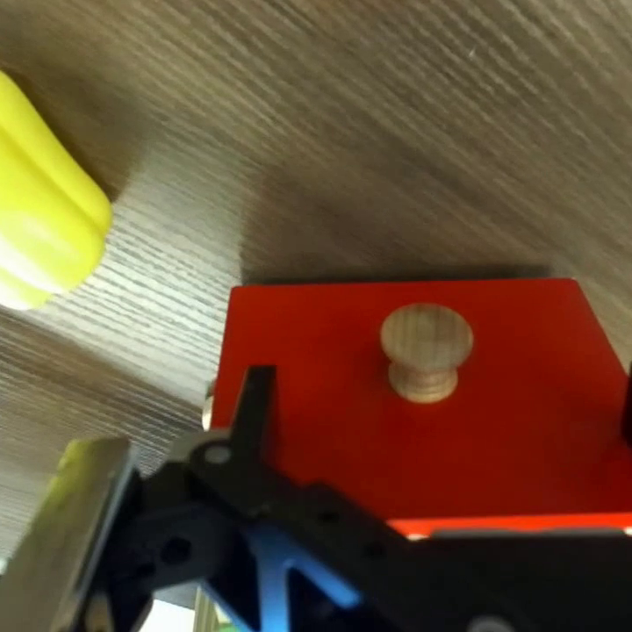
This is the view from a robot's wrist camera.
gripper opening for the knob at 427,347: 0.022 m
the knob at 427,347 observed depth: 0.166 m
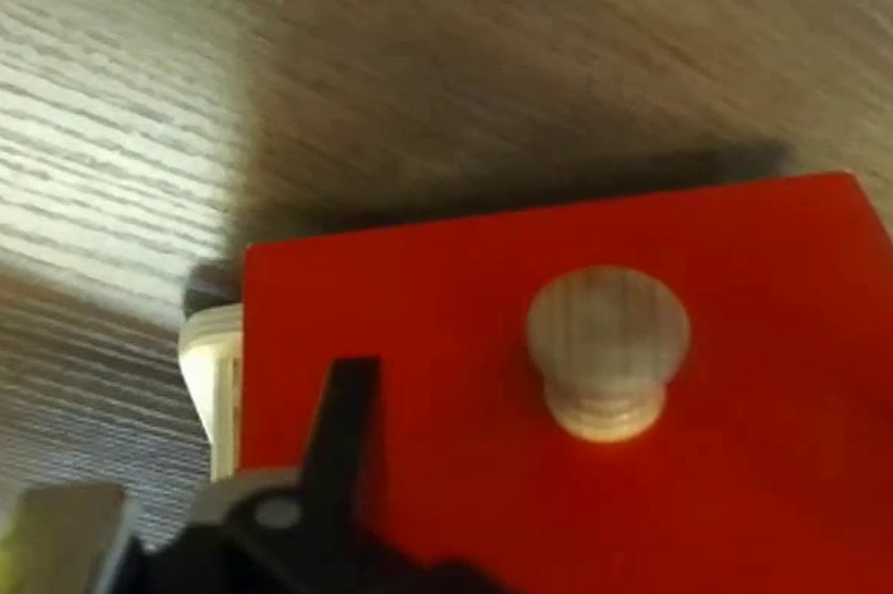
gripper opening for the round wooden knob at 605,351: 0.024 m
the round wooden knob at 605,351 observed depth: 0.166 m
